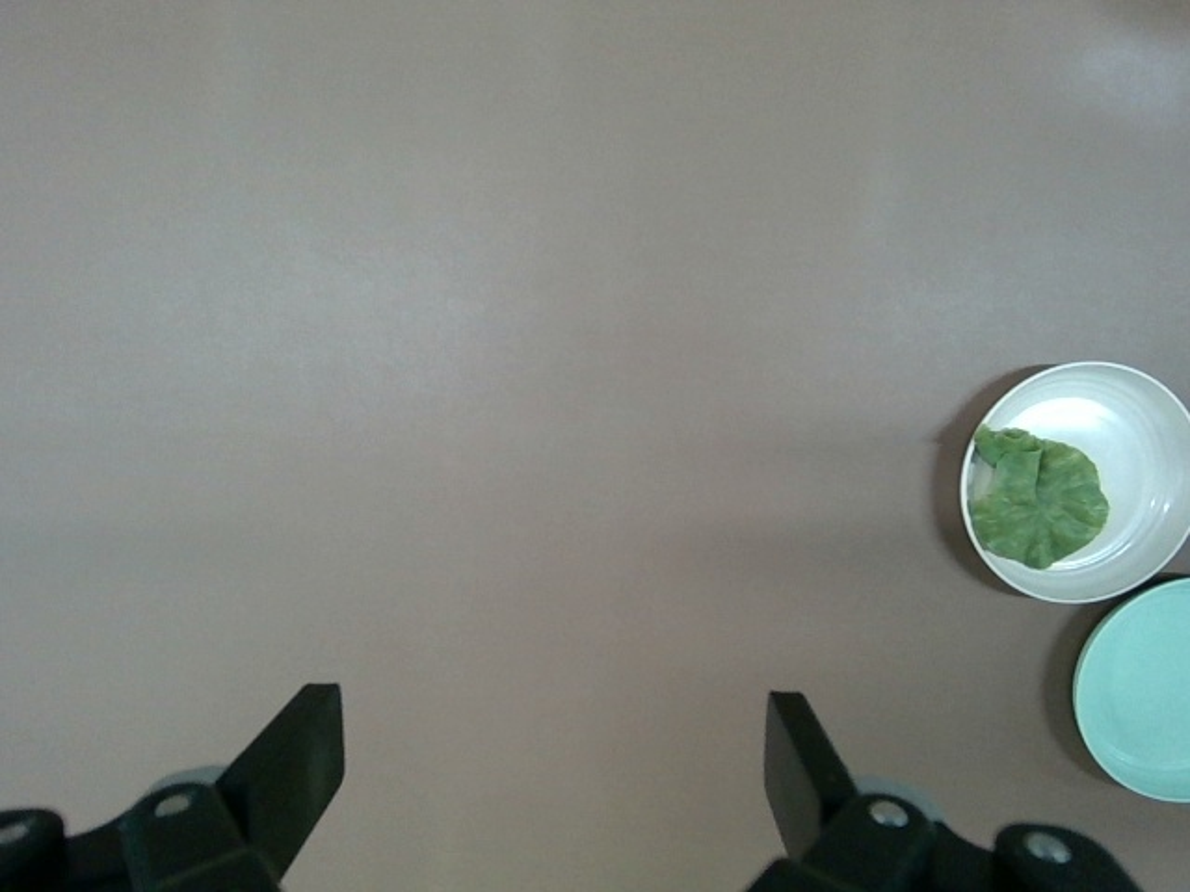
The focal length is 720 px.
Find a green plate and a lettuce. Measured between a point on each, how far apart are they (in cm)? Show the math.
Green plate: pixel (1144, 690), depth ~ 61.8 cm
Lettuce: pixel (1042, 498), depth ~ 58.5 cm
Offset across the image ~ 20.1 cm
Depth offset = 61.8 - 58.5 = 3.3 cm
Straight-line distance = sqrt(offset across the image**2 + depth offset**2) = sqrt(20.1**2 + 3.3**2) = 20.4 cm
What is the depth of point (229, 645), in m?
0.62
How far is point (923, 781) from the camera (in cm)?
63.5
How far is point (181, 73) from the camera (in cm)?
56.0
